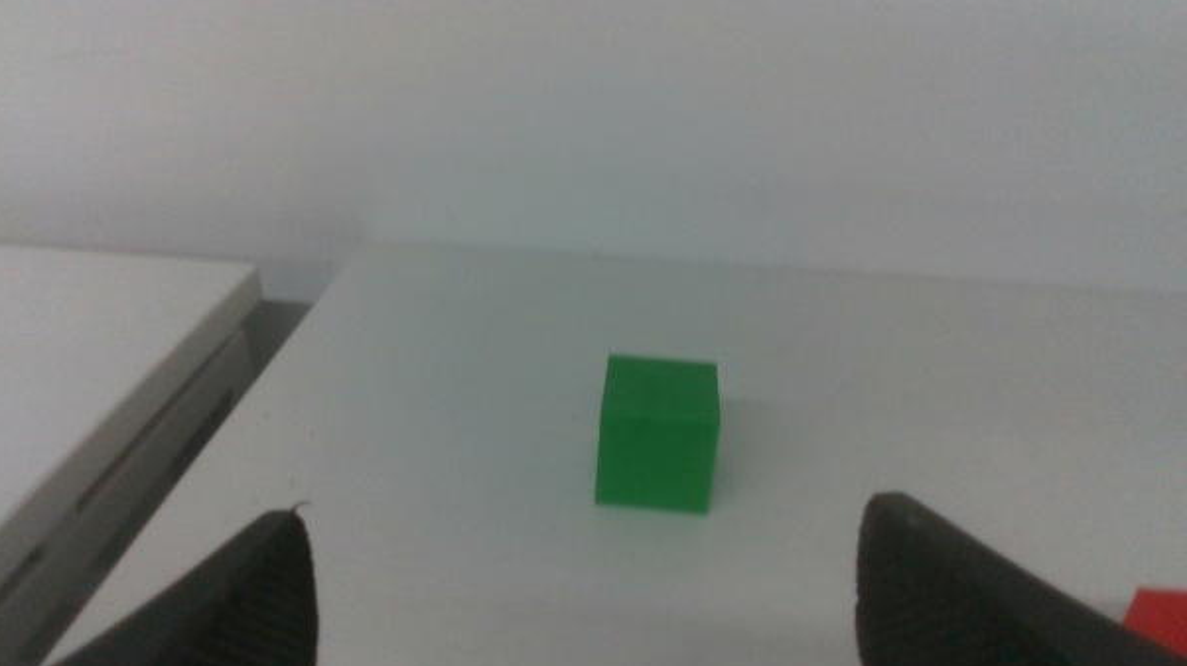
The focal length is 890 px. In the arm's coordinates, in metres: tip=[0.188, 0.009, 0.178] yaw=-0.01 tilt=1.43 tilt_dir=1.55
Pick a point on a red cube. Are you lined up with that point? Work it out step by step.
Red cube: pixel (1160, 615)
Spot straight below the gripper: below the image
Gap right in the image ≈ 0.187 m
Gap up in the image ≈ 0.102 m
Image right, in the arm's axes = (cos(yaw), sin(yaw)) = (cos(-0.01), sin(-0.01)) = (1.000, -0.010)
Image up, in the arm's axes = (-sin(yaw), cos(yaw)) = (0.010, 1.000)
Move = gap right × image right + gap up × image up = 0.187 × (1.000, -0.010) + 0.102 × (0.010, 1.000) = (0.188, 0.100) m
New position = tip + move = (0.188, 0.009) + (0.188, 0.100) = (0.376, 0.109) m
Distance to move = √(0.188² + 0.100²) = 0.213 m
Lined up (within 0.02 m)? 0.213 ≥ 0.02, so no
